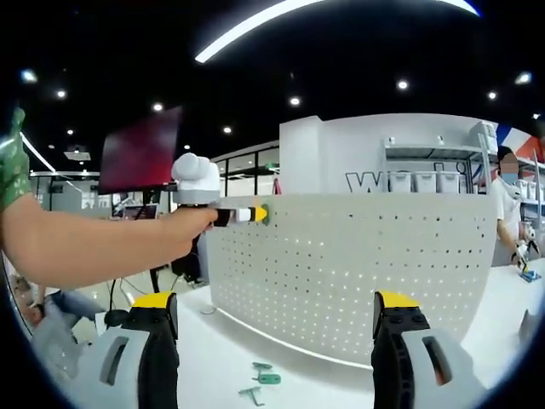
range offset the point at (183, 285) behind the point at (283, 276): 70.0 in
far object the point at (180, 178) vs the point at (335, 212): The point at (335, 212)
the point at (371, 144)-the point at (198, 351) closer to camera: The point at (198, 351)
distance from the point at (283, 276) to the point at (335, 212): 6.8 in
the point at (198, 351) / the point at (180, 178) distance: 15.7 in
